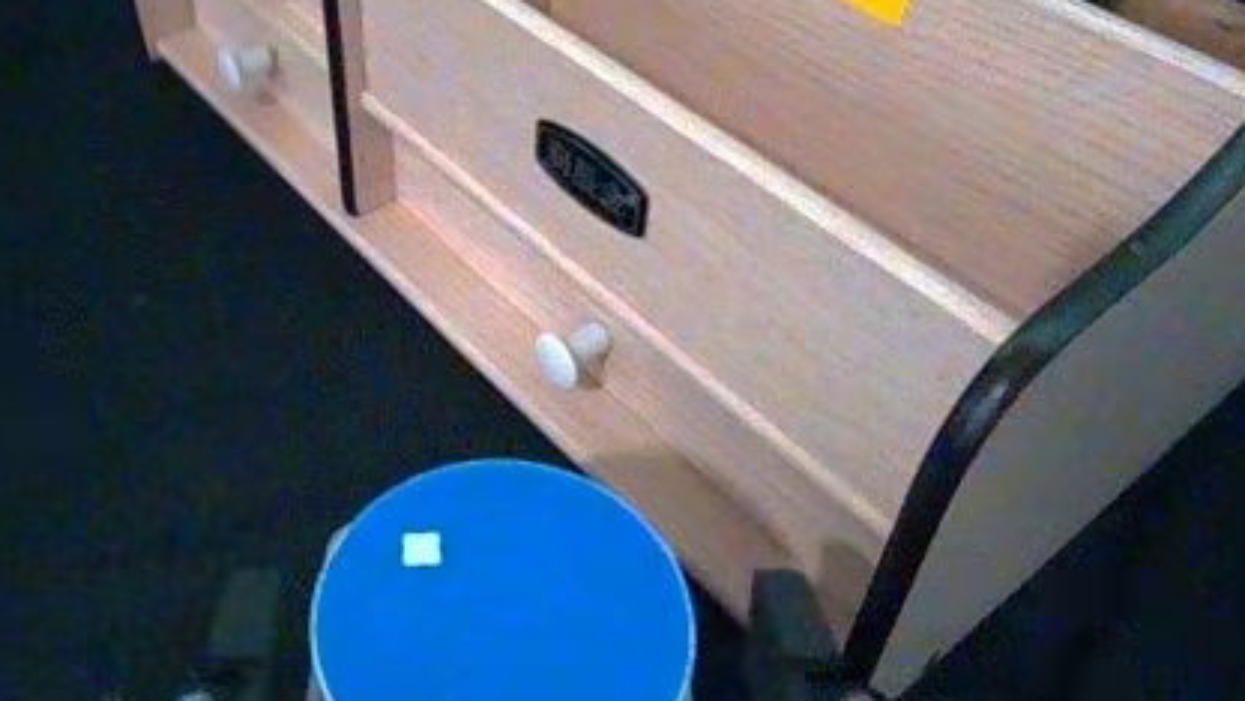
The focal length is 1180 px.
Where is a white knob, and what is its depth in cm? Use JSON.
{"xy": [573, 360], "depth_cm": 24.1}
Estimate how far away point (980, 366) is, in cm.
15.9
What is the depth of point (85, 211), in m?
0.321
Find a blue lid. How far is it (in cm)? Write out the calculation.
Position in the image: (501, 615)
Opposite edges: (312, 632), (692, 632)
Span in pixels = 692 - 312 = 380 px
Physical span: about 5.4 cm
Distance = focal length * physical span / span in pixels = 1180 * 5.4 / 380 = 16.8 cm
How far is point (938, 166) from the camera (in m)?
0.222
